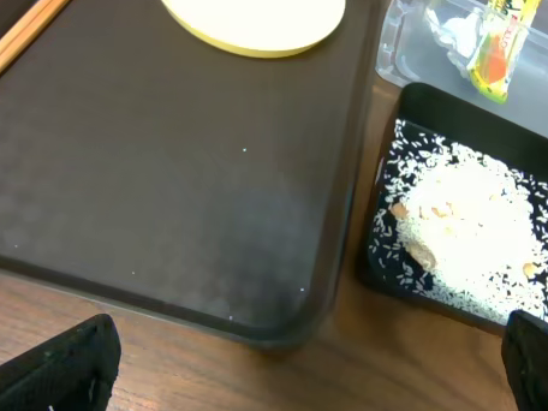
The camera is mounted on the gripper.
### Can you tell if the surface at (347, 326) is closer to the camera than the surface at (429, 214)? (yes/no)
yes

### So how far away from us is the surface at (365, 287) in this picture?
around 28.9 centimeters

### The surface at (59, 7) vs the surface at (100, 172): how much deeper into the scene is the first?
around 4.5 centimeters

### In this picture, how far from the camera is the surface at (75, 112)?
around 29.6 centimeters

### How far away does the surface at (380, 339) sit from the point where this was shot?
around 27.5 centimeters

### how far the surface at (365, 287) from the surface at (100, 172)
around 20.9 centimeters

